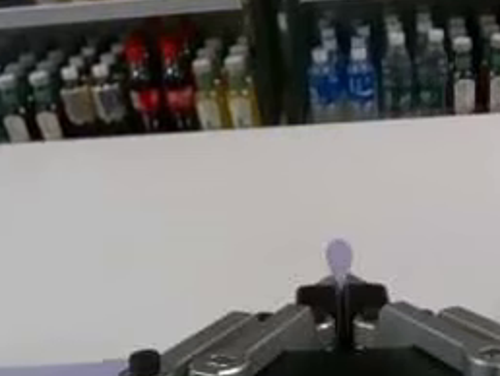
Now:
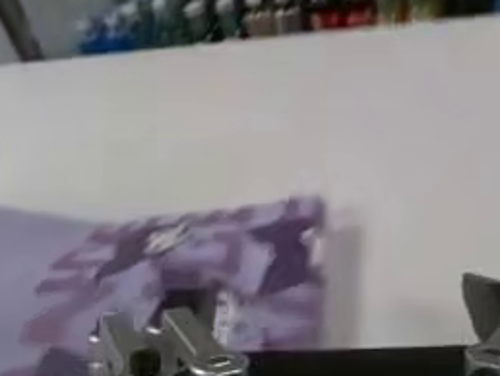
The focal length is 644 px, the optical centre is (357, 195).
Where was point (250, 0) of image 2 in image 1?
[67, 75]
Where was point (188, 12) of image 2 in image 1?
[0, 84]
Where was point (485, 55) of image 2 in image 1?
[218, 172]
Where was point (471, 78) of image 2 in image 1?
[197, 198]
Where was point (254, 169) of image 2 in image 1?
out of view
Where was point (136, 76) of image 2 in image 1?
out of view
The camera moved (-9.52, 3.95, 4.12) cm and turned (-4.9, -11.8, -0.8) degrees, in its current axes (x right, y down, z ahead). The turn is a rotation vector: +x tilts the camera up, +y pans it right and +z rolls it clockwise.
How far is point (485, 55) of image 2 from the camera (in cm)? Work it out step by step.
Match in image 1: (218, 172)
Lens distortion: small
Corrected for the turn = (218, 172) rotated by (4.9, 11.8, 0.8) degrees = (353, 117)
Disparity in x = 353 - 485 = -132 px
Pixels from centre = 353 - 357 = -4 px
Depth = (focal length × move right - pixels from centre × move ahead) / disparity = (644 × (-9.52) - (-4) × 4.12) / (-132) = (-6130.88 - (-16.48)) / (-132) = -6114.4 / (-132) = 46.3 cm
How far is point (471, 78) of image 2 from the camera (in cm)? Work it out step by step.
Match in image 1: (197, 198)
Lens distortion: small
Corrected for the turn = (197, 198) rotated by (4.9, 11.8, 0.8) degrees = (333, 142)
Disparity in x = 333 - 471 = -138 px
Pixels from centre = 333 - 357 = -24 px
Depth = (focal length × move right - pixels from centre × move ahead) / disparity = (644 × (-9.52) - (-24) × 4.12) / (-138) = (-6130.88 - (-98.88)) / (-138) = -6032 / (-138) = 43.7 cm
